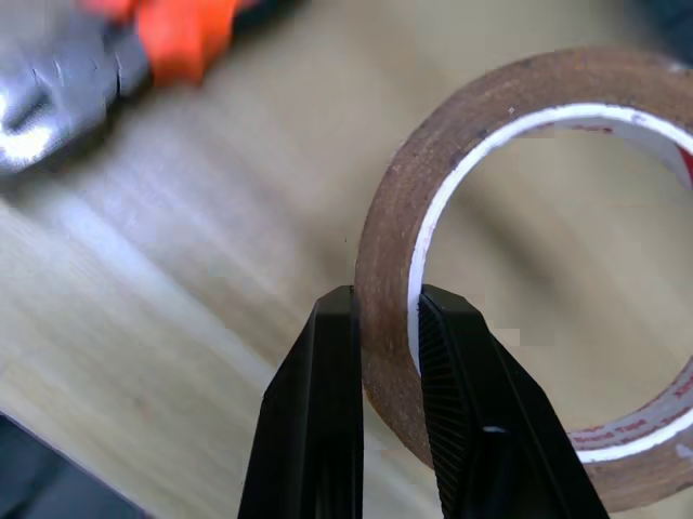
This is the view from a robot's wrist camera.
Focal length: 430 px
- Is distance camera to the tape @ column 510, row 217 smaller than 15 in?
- yes
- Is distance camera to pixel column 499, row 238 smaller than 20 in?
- yes
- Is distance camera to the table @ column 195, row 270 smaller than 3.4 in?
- no
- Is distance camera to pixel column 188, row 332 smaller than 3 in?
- no
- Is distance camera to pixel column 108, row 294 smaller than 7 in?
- yes
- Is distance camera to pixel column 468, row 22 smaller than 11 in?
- yes
